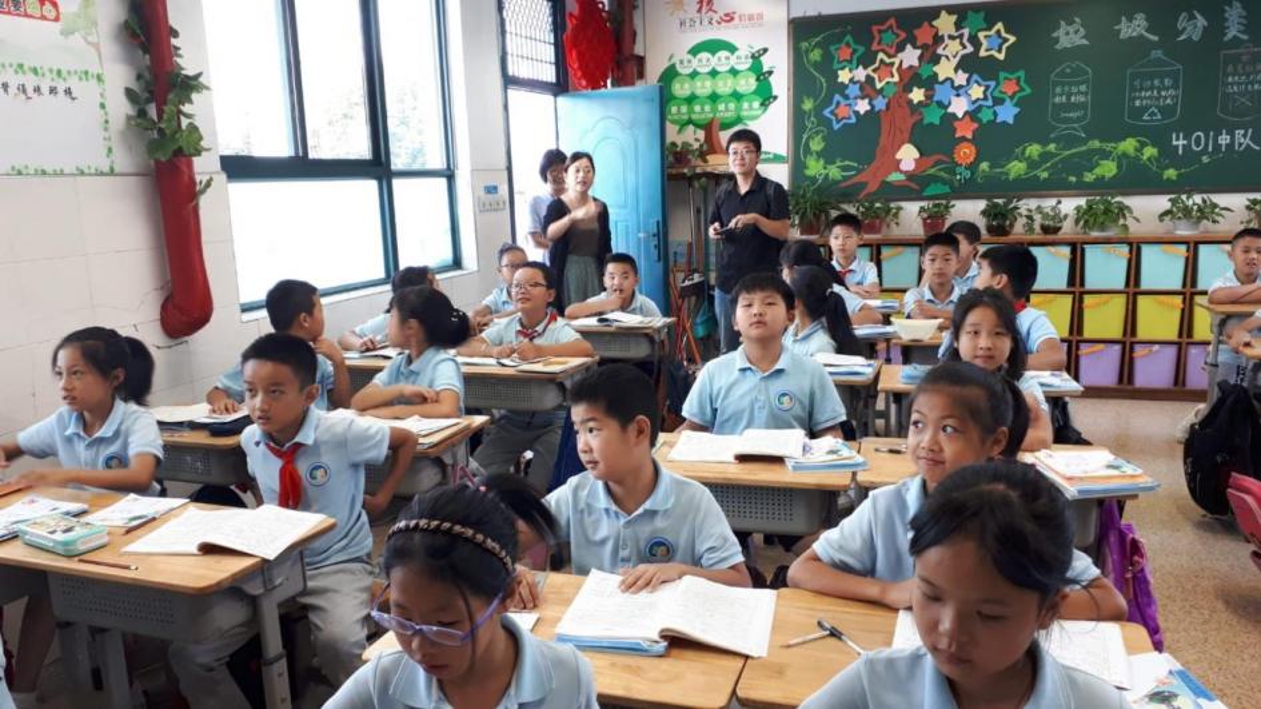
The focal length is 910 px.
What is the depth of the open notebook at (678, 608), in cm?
151.4
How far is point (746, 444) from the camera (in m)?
2.53
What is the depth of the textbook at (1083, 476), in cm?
220.7
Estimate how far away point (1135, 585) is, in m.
2.18
